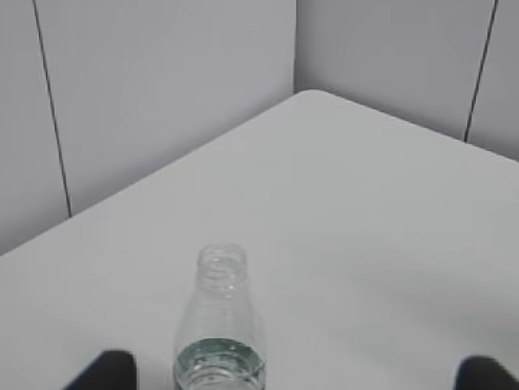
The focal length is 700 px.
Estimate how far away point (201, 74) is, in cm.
86.9
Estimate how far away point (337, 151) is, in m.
0.885
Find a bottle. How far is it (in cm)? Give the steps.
Position in the image: (220, 367)
Endpoints: (174, 362), (263, 362)
Apparent span = 263 - 174 = 89 px
Actual span ≈ 5.7 cm
Depth = focal length · actual span / apparent span = 700 · 5.7 / 89 = 44.8 cm
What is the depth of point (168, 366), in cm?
57.1
